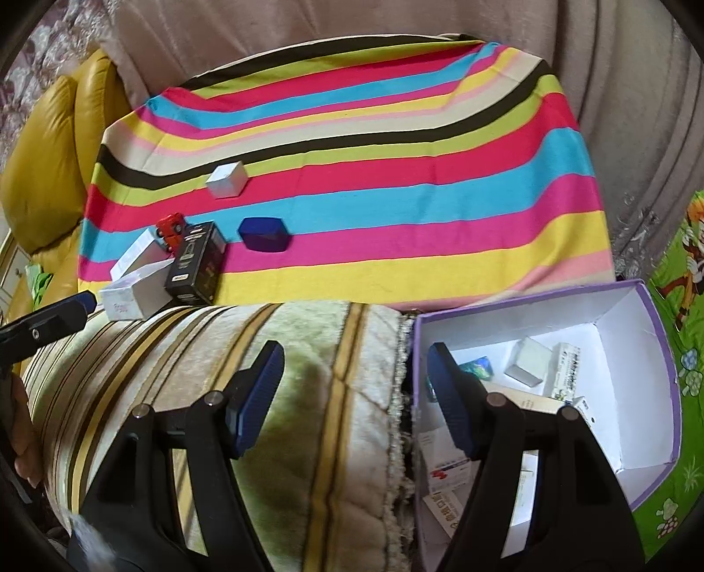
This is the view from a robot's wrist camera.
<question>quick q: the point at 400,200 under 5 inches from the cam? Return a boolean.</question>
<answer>false</answer>
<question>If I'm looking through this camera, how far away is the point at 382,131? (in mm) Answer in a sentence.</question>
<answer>In camera coordinates, the point at 382,131 has a depth of 393 millimeters.</answer>
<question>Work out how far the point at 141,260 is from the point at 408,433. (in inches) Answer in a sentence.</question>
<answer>Going straight from the point at 141,260 to the point at 408,433 covers 13.4 inches.</answer>
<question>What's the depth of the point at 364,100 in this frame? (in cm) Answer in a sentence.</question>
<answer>Along the camera's viewing axis, the point at 364,100 is 48.1 centimeters out.</answer>
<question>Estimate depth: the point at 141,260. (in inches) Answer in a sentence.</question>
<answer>The point at 141,260 appears at a camera distance of 10.2 inches.</answer>
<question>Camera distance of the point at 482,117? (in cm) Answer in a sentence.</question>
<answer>From the lens, the point at 482,117 is about 33.6 centimeters away.</answer>
